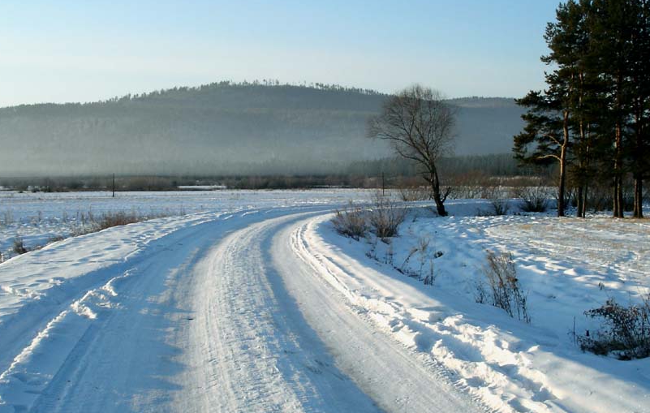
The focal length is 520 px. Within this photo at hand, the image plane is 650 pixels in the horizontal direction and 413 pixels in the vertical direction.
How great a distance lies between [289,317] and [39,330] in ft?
10.8

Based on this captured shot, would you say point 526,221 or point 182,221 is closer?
point 182,221

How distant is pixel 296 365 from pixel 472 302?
4.31 m

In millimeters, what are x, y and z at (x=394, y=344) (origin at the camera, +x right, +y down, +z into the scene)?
(850, 1679, 6193)

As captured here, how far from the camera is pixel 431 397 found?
460 cm

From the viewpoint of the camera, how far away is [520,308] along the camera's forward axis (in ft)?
31.1

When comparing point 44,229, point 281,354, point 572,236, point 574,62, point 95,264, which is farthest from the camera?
point 574,62

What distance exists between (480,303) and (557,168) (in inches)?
2965

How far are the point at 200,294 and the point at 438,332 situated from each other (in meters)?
4.61

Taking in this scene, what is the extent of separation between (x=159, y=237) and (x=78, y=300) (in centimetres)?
963

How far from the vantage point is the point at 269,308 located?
798cm

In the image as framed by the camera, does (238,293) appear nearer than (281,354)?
No

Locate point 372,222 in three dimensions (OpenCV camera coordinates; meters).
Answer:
(2.10, 0.73, 22.85)

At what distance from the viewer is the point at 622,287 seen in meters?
11.1

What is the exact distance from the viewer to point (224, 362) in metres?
5.61

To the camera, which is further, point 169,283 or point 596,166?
point 596,166

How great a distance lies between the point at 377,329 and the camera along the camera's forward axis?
22.6 ft

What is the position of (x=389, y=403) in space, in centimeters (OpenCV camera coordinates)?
(58, 176, 452)

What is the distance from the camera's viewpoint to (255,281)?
1026 cm

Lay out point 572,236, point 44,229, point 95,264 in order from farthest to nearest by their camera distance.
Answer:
point 44,229 > point 572,236 > point 95,264

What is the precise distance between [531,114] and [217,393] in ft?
111

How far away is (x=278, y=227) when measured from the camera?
2348cm

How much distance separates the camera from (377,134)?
36993mm
